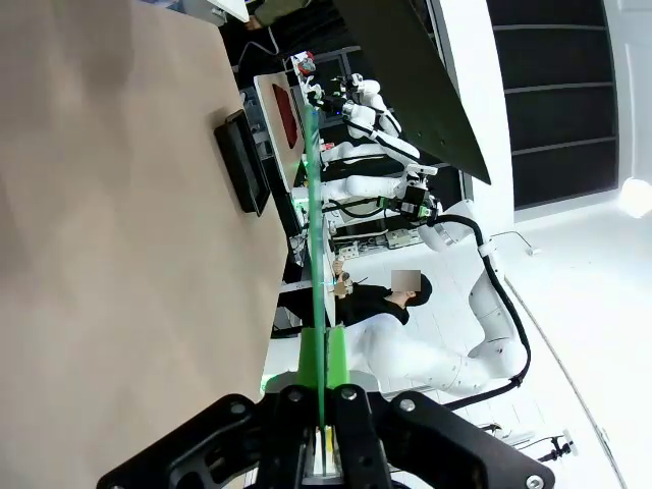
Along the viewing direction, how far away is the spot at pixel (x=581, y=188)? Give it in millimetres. 4062 mm.
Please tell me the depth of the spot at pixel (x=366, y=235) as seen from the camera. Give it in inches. 201 in.
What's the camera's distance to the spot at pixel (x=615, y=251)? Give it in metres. 3.22 m.
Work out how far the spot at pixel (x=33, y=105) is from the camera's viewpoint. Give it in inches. 8 in.
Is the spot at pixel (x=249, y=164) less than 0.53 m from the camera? No.
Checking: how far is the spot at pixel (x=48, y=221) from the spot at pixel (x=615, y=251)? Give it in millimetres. 4568 mm.
